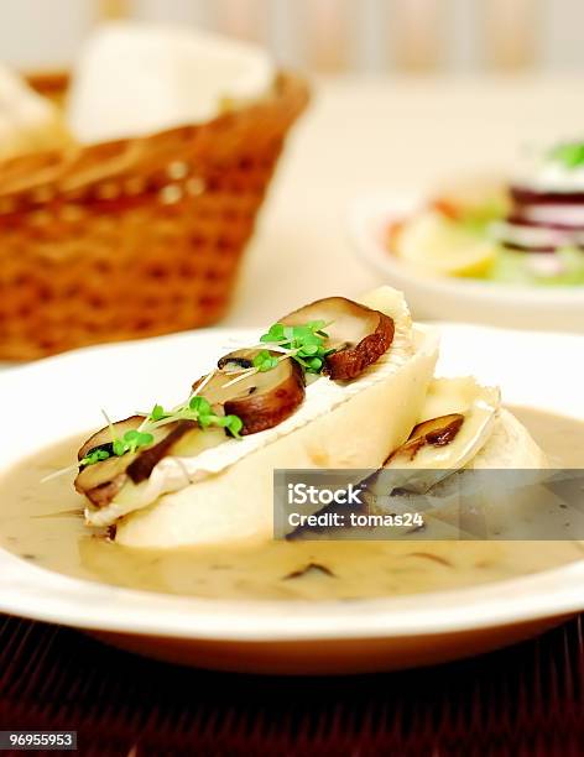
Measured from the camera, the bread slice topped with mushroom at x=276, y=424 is 587 mm away.
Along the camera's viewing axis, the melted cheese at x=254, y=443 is 584 mm out.
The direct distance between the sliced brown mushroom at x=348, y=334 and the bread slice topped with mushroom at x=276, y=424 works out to 43 mm.
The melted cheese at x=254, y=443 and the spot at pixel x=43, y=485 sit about 93 mm from each other.
